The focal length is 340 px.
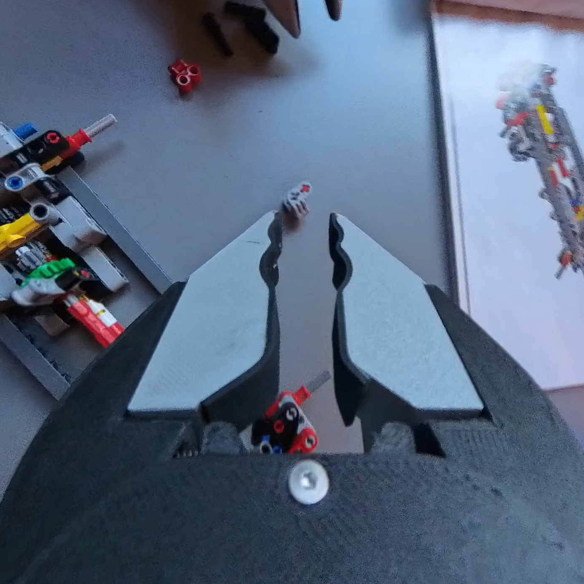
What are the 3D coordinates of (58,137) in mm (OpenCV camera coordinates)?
(-105, -71, 150)

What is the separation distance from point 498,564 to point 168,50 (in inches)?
9.38

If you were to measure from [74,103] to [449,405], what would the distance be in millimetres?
219

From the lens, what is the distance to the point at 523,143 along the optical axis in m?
0.211

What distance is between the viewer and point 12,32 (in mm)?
167

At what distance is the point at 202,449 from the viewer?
6.6 cm

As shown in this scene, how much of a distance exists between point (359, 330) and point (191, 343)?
0.039 meters

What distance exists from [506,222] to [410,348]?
18.6 cm

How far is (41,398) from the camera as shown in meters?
0.178

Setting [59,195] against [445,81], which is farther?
[445,81]

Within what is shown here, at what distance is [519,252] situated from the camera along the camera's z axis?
213 mm

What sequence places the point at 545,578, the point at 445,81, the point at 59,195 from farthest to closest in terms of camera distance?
the point at 445,81, the point at 59,195, the point at 545,578

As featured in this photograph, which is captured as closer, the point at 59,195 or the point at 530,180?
the point at 59,195

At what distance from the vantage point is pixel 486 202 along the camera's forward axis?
20.8 centimetres

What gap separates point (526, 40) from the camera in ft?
0.685

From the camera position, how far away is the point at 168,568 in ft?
0.155

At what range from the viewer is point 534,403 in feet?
0.218

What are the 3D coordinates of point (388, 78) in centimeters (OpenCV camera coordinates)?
(6.3, -13.9, 20.0)

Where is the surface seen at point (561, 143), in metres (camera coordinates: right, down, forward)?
(0.188, -0.104, 0.215)

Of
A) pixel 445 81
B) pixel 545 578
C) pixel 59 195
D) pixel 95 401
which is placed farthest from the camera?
pixel 445 81

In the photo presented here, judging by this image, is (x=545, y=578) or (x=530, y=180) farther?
(x=530, y=180)

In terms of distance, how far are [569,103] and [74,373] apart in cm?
35.2

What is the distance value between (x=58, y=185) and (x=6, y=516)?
147mm
